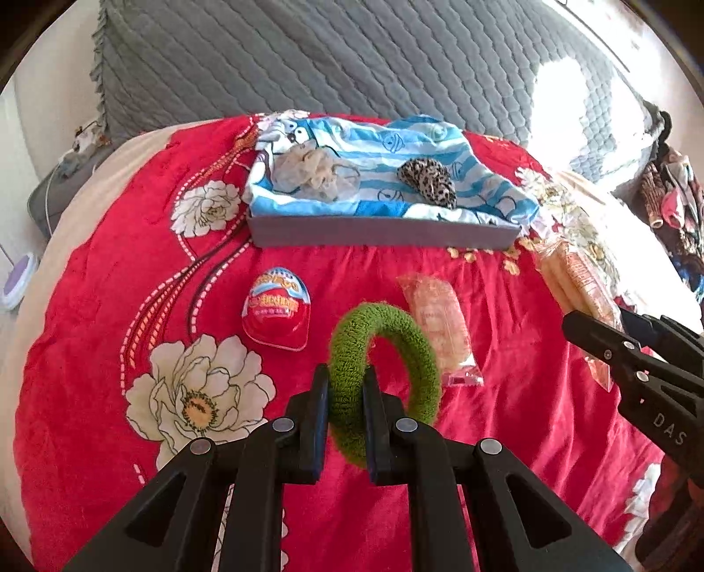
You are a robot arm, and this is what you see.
(1) Someone ordered these by distance from the lens, farthest first: the red egg-shaped packet at (277, 304), then the green hair scrunchie. Is that wrong or correct?
Solution: Correct
(2) Cutting a taut straight cable from the camera to each object, which object, the red egg-shaped packet at (277, 304) or the green hair scrunchie, gets the longer cable?
Solution: The red egg-shaped packet
